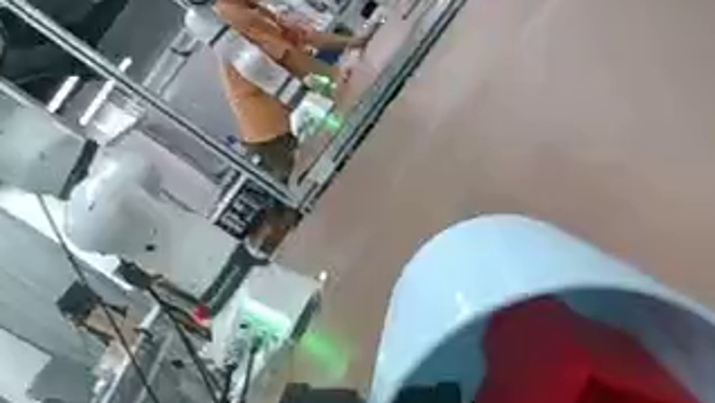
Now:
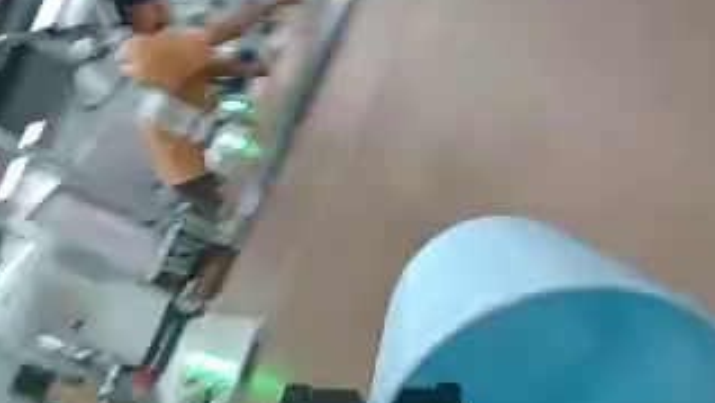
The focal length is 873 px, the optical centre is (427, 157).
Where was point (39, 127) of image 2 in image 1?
[126, 63]
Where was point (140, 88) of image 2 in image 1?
[239, 41]
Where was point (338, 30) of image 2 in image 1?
[443, 19]
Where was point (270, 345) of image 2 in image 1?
[326, 308]
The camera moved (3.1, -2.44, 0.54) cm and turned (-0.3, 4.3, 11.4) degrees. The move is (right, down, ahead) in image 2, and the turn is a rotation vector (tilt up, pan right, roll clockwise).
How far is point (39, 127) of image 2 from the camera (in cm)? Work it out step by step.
In image 1: (126, 63)
Lens distortion: small
Corrected for the turn = (126, 63) rotated by (0.3, -4.3, -11.4) degrees = (37, 125)
Disparity in x = 37 - 39 = -2 px, too small to triangulate
Estimated depth: about 492.5 cm
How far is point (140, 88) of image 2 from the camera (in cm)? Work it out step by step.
In image 1: (239, 41)
Lens distortion: small
Corrected for the turn = (239, 41) rotated by (0.3, -4.3, -11.4) degrees = (149, 81)
Disparity in x = 149 - 140 = 9 px, too small to triangulate
Estimated depth: about 318.9 cm
